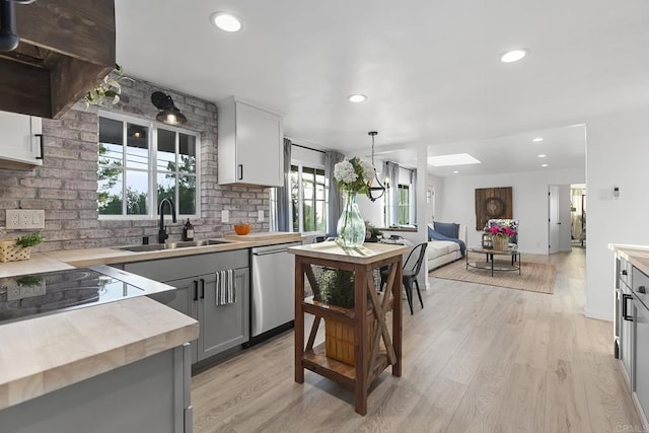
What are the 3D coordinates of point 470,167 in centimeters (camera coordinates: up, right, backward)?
(130, 387, -817)

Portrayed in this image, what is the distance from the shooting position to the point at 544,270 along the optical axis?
620 centimetres

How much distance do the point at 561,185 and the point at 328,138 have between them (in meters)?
7.51

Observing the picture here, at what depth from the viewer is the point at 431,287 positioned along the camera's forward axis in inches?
193

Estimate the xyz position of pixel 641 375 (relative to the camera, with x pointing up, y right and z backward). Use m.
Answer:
(-0.87, 1.74, -1.69)

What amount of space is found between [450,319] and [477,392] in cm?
144

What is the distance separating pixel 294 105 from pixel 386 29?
1.53m

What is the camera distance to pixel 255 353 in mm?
2623

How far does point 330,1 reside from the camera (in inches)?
64.2

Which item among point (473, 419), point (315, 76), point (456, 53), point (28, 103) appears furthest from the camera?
point (315, 76)

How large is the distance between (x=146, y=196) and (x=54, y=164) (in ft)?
2.32

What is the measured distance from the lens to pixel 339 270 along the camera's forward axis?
6.66 feet

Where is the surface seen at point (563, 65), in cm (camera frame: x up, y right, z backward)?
(114, 181, -232)

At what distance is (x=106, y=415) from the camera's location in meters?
0.68

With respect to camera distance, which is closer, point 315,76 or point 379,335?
point 379,335

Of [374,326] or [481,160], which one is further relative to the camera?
[481,160]

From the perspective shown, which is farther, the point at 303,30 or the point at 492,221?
the point at 492,221

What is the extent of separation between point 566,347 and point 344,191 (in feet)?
8.12

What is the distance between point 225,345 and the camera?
2.47 metres

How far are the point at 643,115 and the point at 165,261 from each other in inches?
188

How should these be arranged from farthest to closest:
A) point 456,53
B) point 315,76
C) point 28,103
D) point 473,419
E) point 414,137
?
1. point 414,137
2. point 315,76
3. point 456,53
4. point 473,419
5. point 28,103

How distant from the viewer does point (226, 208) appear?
3.21 meters

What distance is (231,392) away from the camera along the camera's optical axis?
6.74ft
